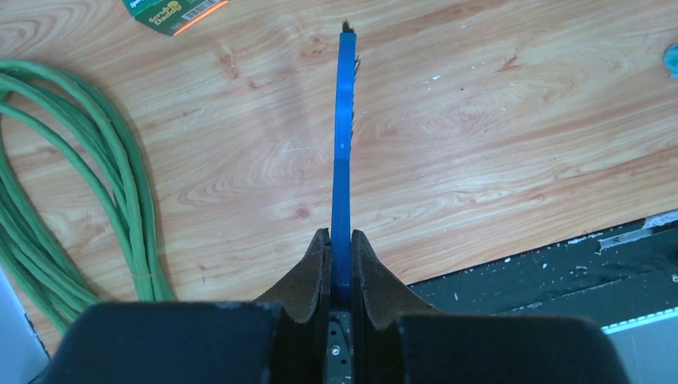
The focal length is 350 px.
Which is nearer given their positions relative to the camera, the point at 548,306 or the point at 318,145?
the point at 318,145

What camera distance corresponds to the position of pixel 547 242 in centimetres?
38.8

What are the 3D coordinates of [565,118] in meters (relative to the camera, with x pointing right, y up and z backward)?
(0.231, 0.081, -0.359)

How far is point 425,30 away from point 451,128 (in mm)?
100

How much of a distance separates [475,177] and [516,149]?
0.168 feet

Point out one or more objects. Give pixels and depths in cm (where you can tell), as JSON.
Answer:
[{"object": "teal scrap", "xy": [672, 59]}, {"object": "blue brush", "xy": [344, 144], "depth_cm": 15.9}]

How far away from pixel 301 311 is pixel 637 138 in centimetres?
44.5

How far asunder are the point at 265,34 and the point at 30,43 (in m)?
0.23

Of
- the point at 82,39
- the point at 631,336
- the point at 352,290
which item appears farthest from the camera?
the point at 631,336

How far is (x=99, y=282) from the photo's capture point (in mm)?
391

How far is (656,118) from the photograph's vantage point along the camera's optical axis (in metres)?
0.36

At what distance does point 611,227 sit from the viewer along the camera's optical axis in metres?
0.39

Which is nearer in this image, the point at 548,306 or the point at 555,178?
the point at 555,178

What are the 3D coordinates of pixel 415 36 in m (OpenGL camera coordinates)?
(0.070, 0.157, -0.341)

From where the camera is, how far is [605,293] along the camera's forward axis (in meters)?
0.40

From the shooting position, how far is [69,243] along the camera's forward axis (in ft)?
1.25

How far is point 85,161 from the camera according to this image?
0.36 meters

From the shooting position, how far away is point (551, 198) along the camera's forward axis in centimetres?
37.8
